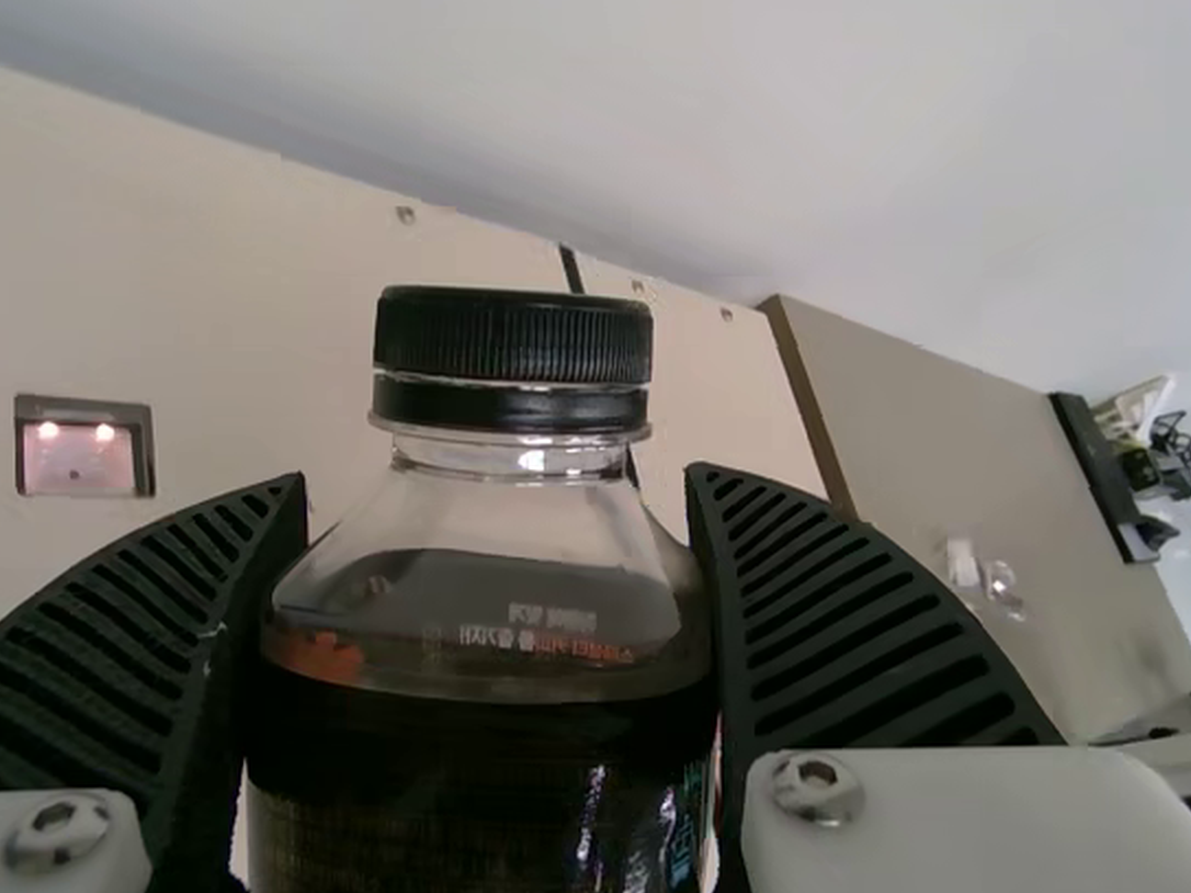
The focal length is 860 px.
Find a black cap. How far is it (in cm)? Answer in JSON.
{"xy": [584, 347], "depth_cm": 10.1}
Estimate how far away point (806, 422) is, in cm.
82.1
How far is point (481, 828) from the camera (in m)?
0.086
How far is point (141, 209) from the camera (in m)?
0.461
